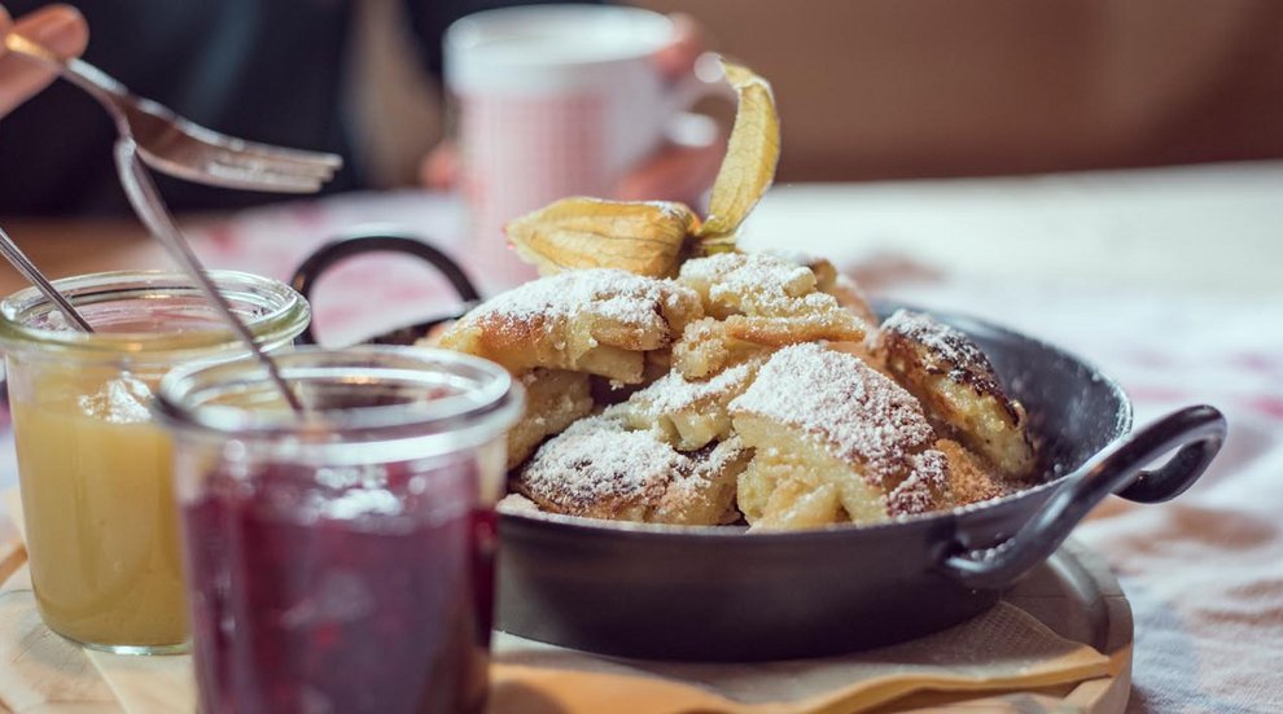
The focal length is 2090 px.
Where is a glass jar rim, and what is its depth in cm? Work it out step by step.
Pixel: (346, 367)
Endpoints: (157, 398), (522, 393)
Size in pixels = sqrt((522 - 157)^2 + (398 - 393)^2) = 365 px
True size ≈ 8.3 cm
Depth = focal length * true size / size in pixels = 2090 * 8.3 / 365 = 47.5 cm
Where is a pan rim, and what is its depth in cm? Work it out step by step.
Pixel: (857, 528)
Endpoints: (499, 517), (1126, 393)
Size in pixels = sqrt((1126 - 499)^2 + (517 - 393)^2) = 639 px
True size ≈ 15.9 cm
Depth = focal length * true size / size in pixels = 2090 * 15.9 / 639 = 52.0 cm
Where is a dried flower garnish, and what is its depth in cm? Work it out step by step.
Pixel: (662, 219)
Endpoints: (541, 271), (779, 141)
Size in pixels = sqrt((779 - 541)^2 + (271 - 141)^2) = 271 px
True size ≈ 8.3 cm
Depth = focal length * true size / size in pixels = 2090 * 8.3 / 271 = 64.0 cm
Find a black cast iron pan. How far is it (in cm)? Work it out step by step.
Pixel: (837, 559)
Endpoints: (500, 572), (1200, 474)
Size in pixels = sqrt((1200 - 500)^2 + (572 - 474)^2) = 707 px
True size ≈ 18.0 cm
Depth = focal length * true size / size in pixels = 2090 * 18.0 / 707 = 53.2 cm
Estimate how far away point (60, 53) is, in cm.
63.8
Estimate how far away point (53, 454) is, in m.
0.541
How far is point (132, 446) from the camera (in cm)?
53.4
